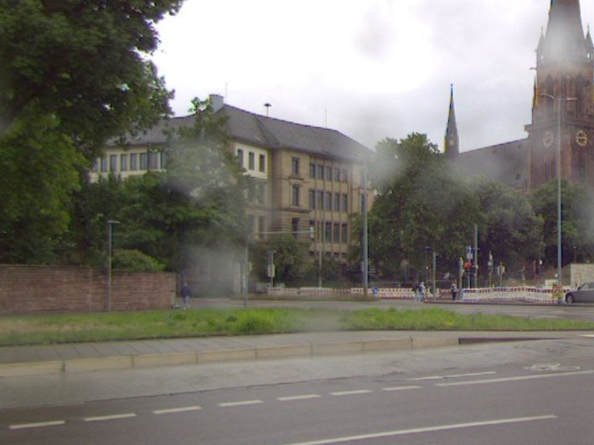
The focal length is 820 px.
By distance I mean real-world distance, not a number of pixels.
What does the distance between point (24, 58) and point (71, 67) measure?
3.03ft

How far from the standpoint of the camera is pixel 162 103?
63.5 metres

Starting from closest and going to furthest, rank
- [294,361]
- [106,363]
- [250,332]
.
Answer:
[106,363], [294,361], [250,332]

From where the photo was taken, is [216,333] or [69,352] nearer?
[69,352]

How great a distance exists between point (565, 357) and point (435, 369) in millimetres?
2407

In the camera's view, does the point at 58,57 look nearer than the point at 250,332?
No

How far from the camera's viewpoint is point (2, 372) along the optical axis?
13.7m

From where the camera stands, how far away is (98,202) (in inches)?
2444

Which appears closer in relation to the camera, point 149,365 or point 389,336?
point 149,365

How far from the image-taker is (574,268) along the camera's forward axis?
59892 millimetres

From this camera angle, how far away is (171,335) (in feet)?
53.9

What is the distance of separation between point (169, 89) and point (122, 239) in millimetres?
11396

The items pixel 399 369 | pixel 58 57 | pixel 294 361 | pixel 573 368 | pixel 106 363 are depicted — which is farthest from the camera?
pixel 58 57

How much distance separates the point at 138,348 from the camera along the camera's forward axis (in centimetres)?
1444

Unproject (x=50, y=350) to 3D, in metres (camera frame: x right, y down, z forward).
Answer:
(-3.75, 1.97, 14.22)

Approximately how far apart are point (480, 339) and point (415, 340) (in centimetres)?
129

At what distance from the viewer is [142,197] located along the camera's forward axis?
61.8 metres

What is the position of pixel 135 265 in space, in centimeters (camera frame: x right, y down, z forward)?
(-884, 242, 5066)

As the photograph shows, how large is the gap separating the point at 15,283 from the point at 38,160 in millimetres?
6941

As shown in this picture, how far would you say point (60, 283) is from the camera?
4462cm

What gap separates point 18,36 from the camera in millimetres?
19394

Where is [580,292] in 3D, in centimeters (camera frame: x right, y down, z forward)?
(1720, 409, 4812)

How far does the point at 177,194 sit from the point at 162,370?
48.8 meters
